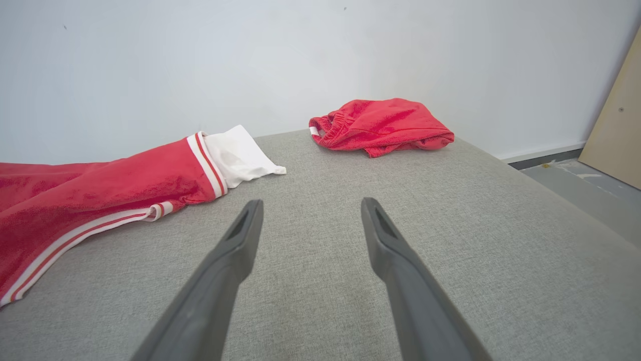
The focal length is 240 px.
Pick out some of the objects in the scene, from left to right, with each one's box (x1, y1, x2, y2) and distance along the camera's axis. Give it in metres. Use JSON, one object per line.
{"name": "white cloth", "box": [204, 125, 286, 189], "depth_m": 0.321}
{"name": "folded red pants", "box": [309, 98, 454, 157], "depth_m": 0.347}

